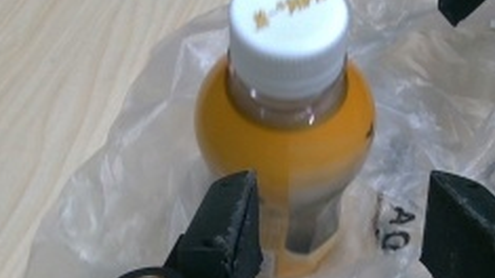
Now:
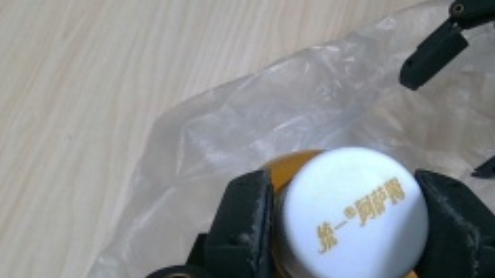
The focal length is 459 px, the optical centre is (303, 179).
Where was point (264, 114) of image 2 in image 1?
hidden
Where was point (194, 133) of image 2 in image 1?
[194, 46]
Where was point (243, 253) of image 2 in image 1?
on the gripper
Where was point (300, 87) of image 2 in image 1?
hidden
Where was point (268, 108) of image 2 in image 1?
hidden
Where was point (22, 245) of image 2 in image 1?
out of view
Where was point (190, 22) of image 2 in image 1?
out of view
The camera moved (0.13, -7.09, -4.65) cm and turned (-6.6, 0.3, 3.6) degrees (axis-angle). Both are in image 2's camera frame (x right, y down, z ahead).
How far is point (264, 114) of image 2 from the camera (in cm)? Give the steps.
Same point in image 1: hidden, so can't triangulate
Depth by eye ≈ 31.3 cm
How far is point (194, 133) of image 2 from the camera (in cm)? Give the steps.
Same point in image 1: (194, 46)
Lens distortion: small
Corrected for the turn = (194, 46) rotated by (6.6, -0.3, -3.6) degrees = (177, -6)
Disparity in y = -6 − 133 = -139 px
Pixels from centre = -6 − 179 = -185 px
Depth = (focal length × move down − pixels from centre × move ahead) ÷ disparity = (459 × (-7.09) − (-185) × (-4.65)) ÷ (-139) = (-3254.31 − 860.25) ÷ (-139) = -4114.56 ÷ (-139) = 29.6 cm
